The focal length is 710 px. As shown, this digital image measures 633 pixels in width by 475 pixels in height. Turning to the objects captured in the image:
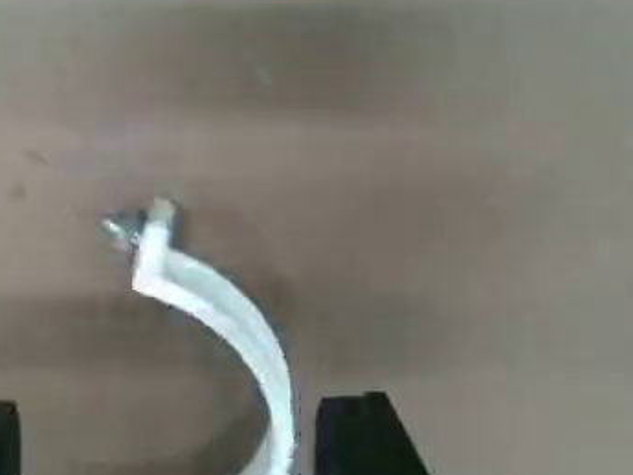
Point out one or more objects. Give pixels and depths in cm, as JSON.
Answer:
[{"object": "small clip", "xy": [279, 422], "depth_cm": 21.7}]

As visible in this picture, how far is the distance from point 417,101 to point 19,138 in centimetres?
11.3

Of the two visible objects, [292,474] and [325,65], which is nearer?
[325,65]

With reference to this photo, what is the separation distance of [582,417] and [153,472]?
0.144 meters

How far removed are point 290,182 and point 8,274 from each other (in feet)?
0.302

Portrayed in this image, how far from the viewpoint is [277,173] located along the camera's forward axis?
0.668 feet

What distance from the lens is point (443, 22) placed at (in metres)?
0.190

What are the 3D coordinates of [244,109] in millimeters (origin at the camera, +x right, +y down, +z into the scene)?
(-20, -36, 195)

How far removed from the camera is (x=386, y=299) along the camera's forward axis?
224 mm

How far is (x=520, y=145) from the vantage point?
0.206 meters

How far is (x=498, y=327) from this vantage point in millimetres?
231

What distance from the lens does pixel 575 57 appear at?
0.645 feet

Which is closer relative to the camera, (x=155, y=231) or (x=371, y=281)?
(x=155, y=231)

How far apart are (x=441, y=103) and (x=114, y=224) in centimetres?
10.0

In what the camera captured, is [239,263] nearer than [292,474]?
Yes

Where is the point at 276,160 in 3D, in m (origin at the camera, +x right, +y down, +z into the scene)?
(-0.012, -0.022, 0.202)

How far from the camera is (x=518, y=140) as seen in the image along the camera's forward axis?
0.205 metres

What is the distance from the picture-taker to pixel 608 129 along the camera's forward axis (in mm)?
206
